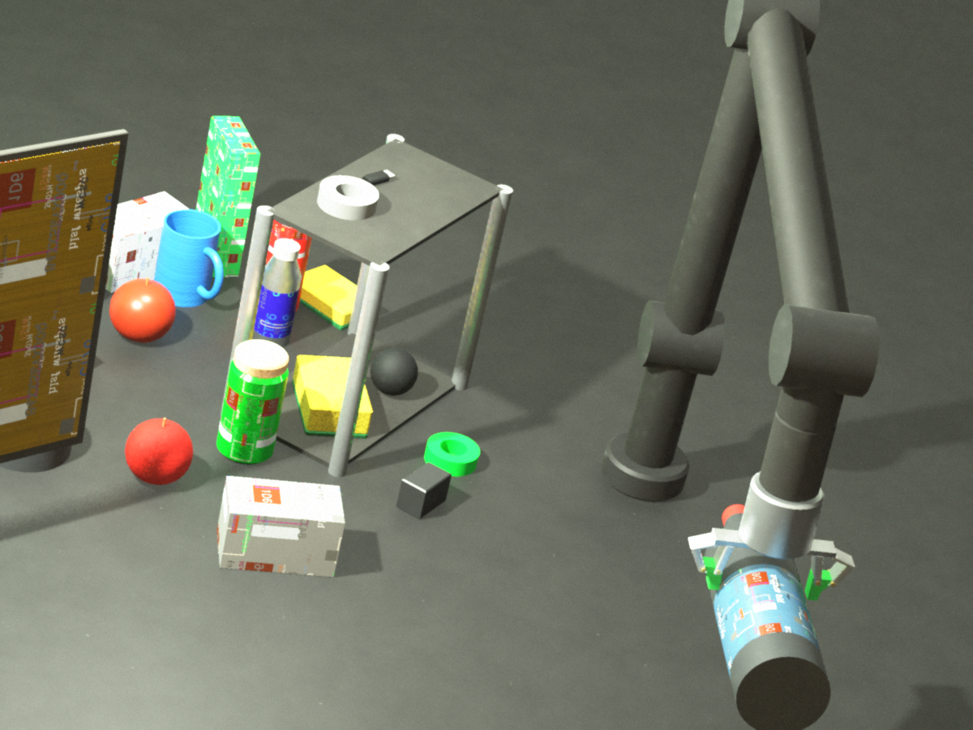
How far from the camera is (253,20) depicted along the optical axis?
13.614 ft

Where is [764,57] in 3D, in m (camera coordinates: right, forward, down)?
(0.286, 2.896, -0.316)

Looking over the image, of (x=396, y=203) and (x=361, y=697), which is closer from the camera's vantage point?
(x=361, y=697)

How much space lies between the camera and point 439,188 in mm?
3230

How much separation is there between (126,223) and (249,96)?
0.574 meters

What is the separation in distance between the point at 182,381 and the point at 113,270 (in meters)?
0.203

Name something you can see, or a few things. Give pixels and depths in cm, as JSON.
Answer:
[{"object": "plug", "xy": [378, 177], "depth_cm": 320.3}]

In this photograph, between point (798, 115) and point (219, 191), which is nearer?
point (798, 115)

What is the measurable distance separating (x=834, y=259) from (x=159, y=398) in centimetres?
92.8

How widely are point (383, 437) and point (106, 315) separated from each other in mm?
383

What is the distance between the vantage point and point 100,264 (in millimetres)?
2835

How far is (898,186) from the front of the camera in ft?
13.484

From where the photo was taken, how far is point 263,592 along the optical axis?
2973 mm

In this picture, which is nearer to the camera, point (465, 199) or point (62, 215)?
point (62, 215)

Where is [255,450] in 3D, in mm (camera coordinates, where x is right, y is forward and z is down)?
(-260, 3154, 96)

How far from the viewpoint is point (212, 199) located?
348.8 cm

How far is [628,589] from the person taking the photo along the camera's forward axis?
10.208 ft

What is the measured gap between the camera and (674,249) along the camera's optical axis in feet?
12.487
